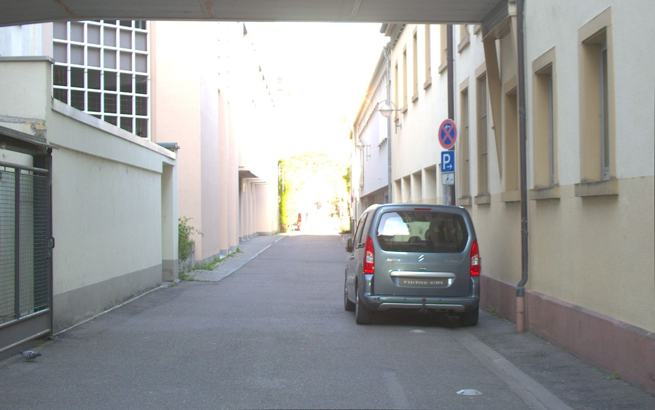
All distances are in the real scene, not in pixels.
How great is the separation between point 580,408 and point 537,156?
19.8 ft

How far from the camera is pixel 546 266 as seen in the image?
1509 cm

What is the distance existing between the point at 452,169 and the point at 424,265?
10.6m

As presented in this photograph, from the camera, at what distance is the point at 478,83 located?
2153 centimetres

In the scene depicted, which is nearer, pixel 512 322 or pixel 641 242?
pixel 641 242

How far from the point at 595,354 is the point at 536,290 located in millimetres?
3691

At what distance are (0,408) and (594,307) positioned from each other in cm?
618

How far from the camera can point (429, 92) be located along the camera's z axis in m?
31.4

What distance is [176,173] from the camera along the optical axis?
27.1 metres

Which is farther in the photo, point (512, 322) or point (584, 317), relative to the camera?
point (512, 322)

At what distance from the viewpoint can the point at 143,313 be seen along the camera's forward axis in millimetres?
18914

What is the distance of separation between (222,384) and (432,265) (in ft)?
20.5

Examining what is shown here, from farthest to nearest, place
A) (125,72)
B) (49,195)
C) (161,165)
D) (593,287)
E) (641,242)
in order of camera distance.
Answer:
(125,72) → (161,165) → (49,195) → (593,287) → (641,242)

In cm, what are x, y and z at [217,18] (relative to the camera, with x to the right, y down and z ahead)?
(-159, -265, 1716)

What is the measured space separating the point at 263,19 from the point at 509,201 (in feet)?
15.5

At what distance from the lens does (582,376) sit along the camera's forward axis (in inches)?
460

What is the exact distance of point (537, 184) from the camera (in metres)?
15.5

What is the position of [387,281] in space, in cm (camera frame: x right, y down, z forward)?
(88, 113, 1658)

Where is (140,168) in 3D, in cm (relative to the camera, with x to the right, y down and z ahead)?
(-329, -58, 2080)

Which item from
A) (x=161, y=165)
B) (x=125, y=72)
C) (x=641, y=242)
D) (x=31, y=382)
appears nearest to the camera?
(x=641, y=242)

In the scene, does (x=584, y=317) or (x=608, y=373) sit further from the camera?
(x=584, y=317)

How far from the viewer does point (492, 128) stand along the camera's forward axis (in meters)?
20.4

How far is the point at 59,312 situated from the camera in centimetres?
1420
